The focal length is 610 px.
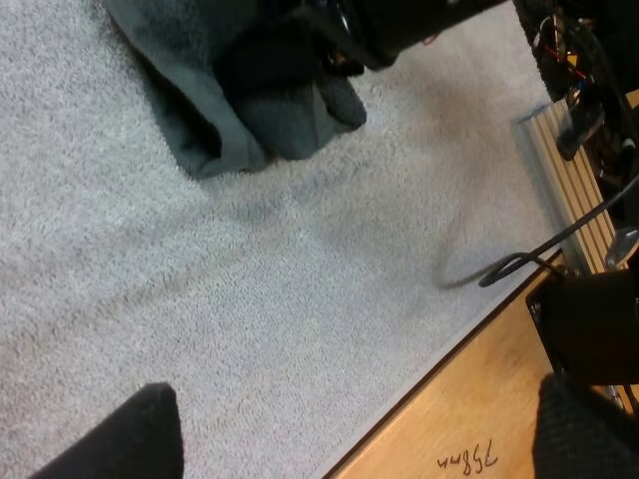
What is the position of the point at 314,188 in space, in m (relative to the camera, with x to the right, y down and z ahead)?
(-0.012, -0.040, 0.386)

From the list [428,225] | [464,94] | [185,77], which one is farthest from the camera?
[464,94]

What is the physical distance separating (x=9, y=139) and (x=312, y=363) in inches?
7.76

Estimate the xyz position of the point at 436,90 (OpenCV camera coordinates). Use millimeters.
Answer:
(83, -129, 490)

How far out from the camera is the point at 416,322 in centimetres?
42.8

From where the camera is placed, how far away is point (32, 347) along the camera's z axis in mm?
265

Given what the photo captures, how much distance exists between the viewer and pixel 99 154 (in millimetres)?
300

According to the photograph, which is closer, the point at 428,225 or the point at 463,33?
the point at 428,225

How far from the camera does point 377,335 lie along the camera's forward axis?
401 millimetres

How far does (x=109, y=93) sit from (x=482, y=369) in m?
0.32

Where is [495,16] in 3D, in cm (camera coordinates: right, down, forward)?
(15.2, -21.9, 57.3)

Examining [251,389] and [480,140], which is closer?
[251,389]

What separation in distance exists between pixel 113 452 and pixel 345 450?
1.021ft

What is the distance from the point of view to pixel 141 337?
297 mm

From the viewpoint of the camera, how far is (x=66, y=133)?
29.2cm

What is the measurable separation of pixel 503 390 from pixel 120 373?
0.993 ft

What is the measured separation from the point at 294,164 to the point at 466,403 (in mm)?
215

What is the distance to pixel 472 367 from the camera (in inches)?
17.96

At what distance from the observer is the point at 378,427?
0.39 meters

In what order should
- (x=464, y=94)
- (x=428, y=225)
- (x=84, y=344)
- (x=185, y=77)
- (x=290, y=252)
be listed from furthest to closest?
(x=464, y=94), (x=428, y=225), (x=290, y=252), (x=185, y=77), (x=84, y=344)

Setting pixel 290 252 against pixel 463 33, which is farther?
pixel 463 33

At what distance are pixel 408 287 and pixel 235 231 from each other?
144mm

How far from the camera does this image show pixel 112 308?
0.952 ft
